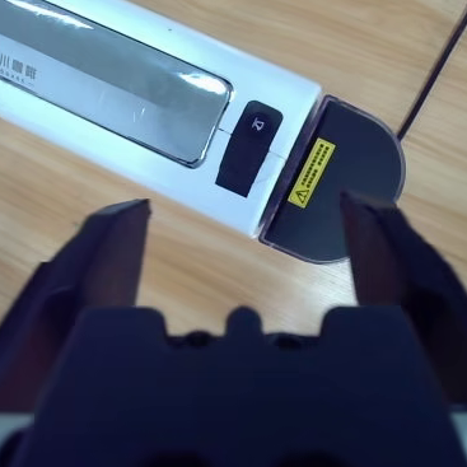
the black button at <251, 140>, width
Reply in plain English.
Something like 0.020 metres.
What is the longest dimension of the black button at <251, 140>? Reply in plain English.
Best guess, 0.047 metres.
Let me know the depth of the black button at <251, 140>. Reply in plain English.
Looks like 0.193 metres.
